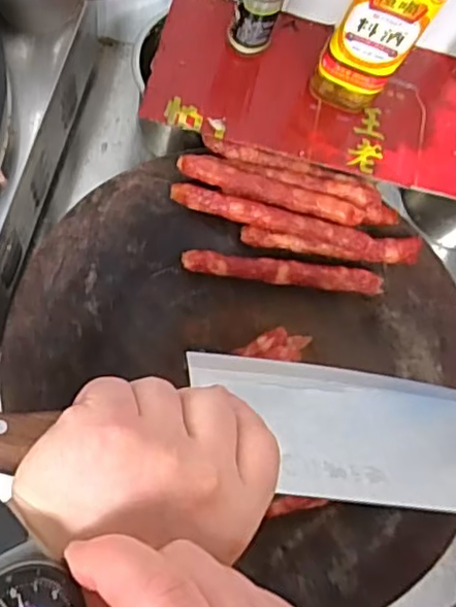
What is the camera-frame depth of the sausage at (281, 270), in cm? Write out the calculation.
Opposite edges: (181, 261), (383, 284)
Physical size across the line of sight ≈ 16.6 cm
Apparent size = √((383 - 181)² + (284 - 261)²) = 203 px
Focal length ≈ 650 px
Distance = focal length · physical size / apparent size = 650 · 16.6 / 203 = 53.2 cm
